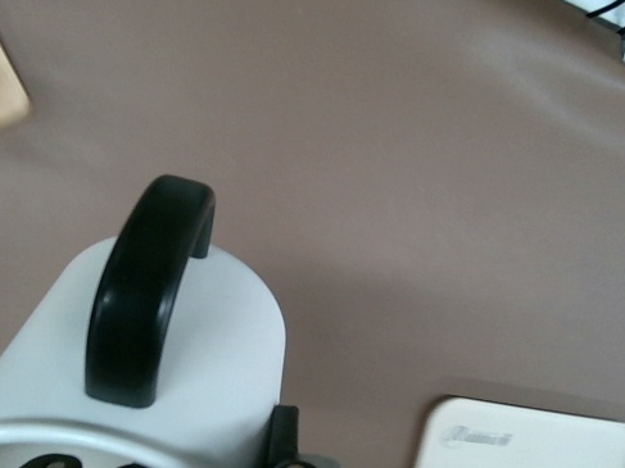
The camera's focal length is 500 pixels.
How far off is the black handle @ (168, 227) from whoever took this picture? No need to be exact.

12 cm, roughly.

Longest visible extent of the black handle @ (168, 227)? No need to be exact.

6 cm.

